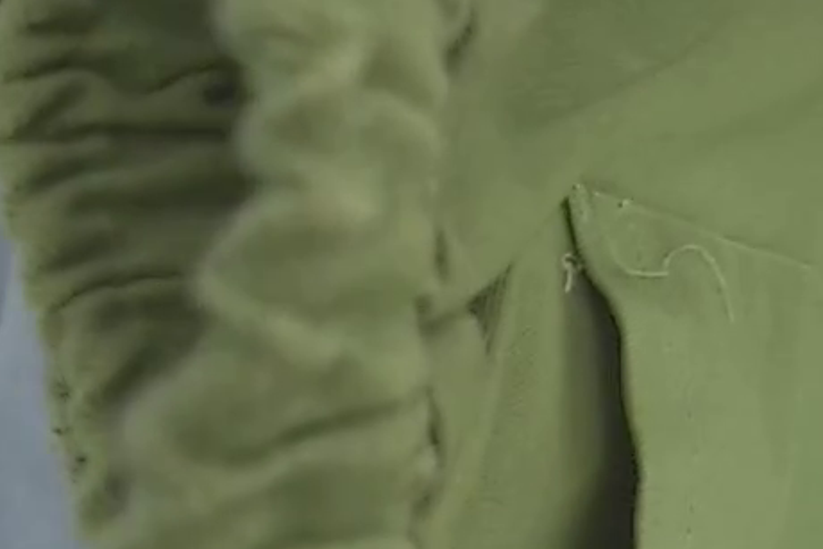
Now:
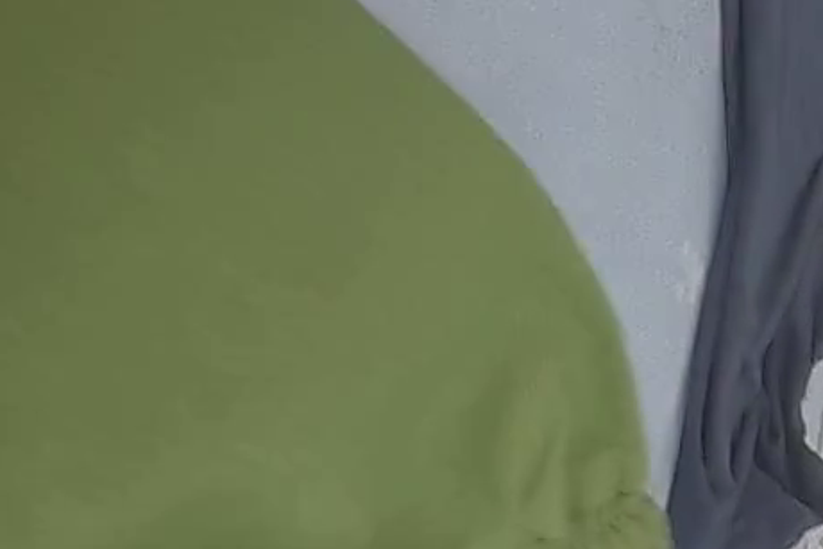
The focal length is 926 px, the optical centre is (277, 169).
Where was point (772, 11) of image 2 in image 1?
out of view
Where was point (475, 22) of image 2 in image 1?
out of view
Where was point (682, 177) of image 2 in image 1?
out of view
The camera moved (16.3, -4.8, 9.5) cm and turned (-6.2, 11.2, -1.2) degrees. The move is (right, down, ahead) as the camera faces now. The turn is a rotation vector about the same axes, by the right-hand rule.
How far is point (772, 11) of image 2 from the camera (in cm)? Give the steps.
Same point in image 1: out of view, so can't triangulate
Depth: about 48.5 cm
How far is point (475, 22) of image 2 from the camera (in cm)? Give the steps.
Same point in image 1: out of view, so can't triangulate
Depth: about 28.3 cm
